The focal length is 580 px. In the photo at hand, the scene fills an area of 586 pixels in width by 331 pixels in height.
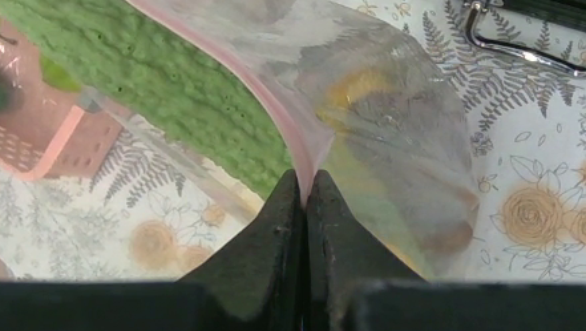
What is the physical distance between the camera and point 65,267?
0.49 meters

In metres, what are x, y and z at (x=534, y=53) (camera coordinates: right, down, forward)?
(0.177, -0.082, 0.408)

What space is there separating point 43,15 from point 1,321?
0.603 ft

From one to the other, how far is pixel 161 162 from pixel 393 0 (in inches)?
9.05

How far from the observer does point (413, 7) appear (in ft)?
1.45

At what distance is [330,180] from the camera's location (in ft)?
0.44

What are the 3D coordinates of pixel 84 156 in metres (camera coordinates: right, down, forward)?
(-0.165, -0.008, 0.462)

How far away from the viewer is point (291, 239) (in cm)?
10.0

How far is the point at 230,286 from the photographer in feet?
0.26

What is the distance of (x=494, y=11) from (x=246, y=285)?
40.7 centimetres

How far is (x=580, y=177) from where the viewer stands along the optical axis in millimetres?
401

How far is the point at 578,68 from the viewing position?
0.40m

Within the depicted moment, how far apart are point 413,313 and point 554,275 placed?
41.0 centimetres

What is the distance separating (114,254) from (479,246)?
0.28 m

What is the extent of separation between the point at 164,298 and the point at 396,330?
0.045 ft

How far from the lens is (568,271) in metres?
0.40

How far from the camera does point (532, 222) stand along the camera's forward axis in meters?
0.41

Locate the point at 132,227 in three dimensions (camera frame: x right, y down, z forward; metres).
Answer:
(-0.130, 0.050, 0.476)
